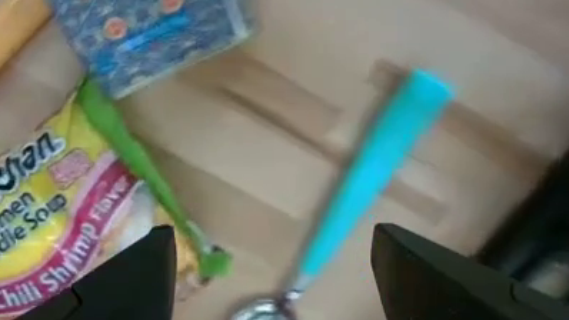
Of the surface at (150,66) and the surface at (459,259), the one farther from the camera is the surface at (150,66).
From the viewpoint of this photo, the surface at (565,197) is 21 centimeters away.
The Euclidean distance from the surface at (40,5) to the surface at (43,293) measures 13 centimeters.
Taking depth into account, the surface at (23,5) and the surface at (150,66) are 8 centimeters apart.
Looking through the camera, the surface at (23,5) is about 19 centimeters away.
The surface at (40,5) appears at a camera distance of 19 centimeters.
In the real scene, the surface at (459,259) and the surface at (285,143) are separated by 14 centimeters, point to point.
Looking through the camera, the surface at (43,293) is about 20 centimeters away.
